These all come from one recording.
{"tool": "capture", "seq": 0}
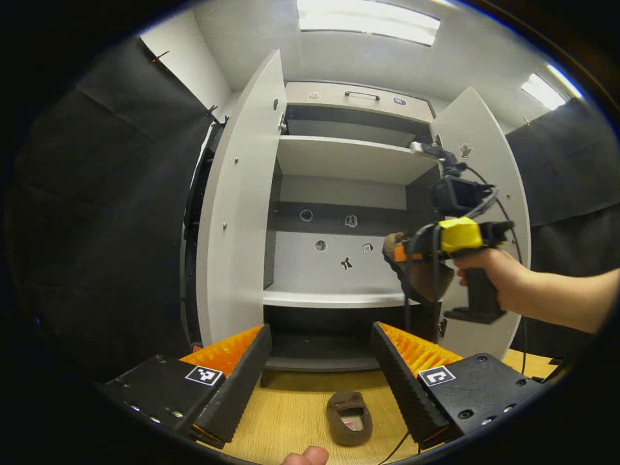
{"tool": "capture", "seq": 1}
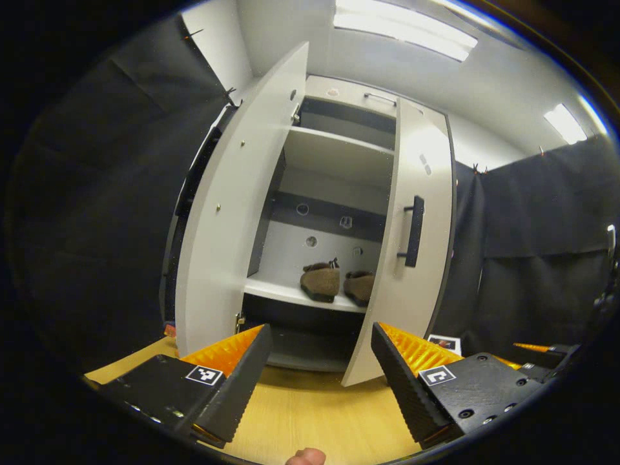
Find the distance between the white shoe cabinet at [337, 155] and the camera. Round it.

about 21 in

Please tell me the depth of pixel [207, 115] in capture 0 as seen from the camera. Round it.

about 38 in

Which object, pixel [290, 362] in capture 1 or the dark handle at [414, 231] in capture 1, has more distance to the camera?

pixel [290, 362] in capture 1

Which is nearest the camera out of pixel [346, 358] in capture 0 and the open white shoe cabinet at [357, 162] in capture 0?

pixel [346, 358] in capture 0

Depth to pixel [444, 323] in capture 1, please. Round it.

about 32 in

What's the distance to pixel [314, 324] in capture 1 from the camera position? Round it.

about 26 in

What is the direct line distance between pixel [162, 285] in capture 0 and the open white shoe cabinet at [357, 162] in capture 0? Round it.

about 39 in

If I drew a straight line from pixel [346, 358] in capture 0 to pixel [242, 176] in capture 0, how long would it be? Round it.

about 20 in

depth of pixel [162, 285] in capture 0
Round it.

about 29 in

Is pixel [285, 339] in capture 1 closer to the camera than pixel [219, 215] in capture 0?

no

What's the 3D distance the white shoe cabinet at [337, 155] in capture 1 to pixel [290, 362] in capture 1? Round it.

about 26 in

